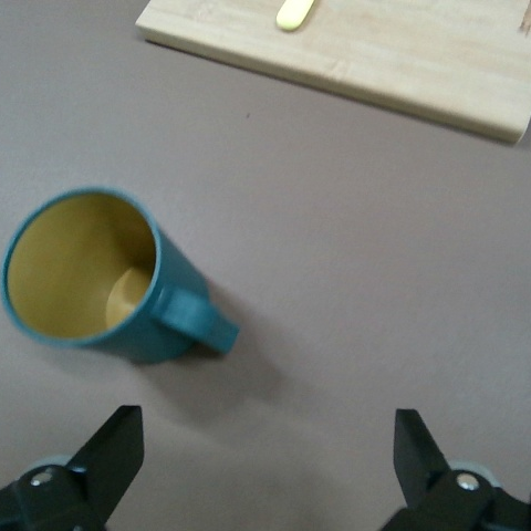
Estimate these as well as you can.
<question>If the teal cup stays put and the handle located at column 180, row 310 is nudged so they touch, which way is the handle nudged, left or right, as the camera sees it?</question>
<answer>left</answer>
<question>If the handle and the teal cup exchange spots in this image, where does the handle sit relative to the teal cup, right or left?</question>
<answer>left</answer>
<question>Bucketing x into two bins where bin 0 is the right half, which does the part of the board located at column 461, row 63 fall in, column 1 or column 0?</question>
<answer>column 0</answer>
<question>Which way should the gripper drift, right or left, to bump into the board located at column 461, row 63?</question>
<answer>right</answer>
